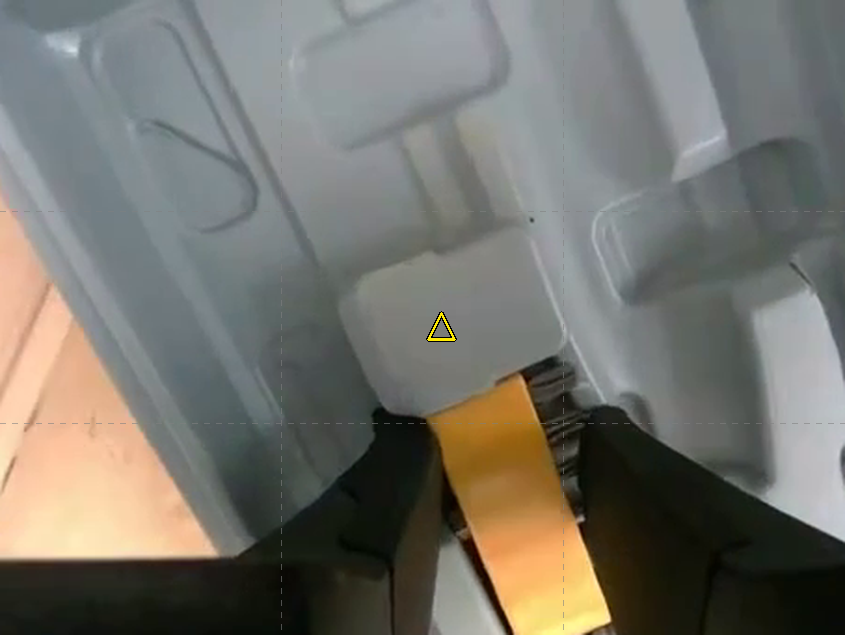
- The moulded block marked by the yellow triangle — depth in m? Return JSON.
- {"estimate_m": 0.093}
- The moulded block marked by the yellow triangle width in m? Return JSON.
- {"estimate_m": 0.031}
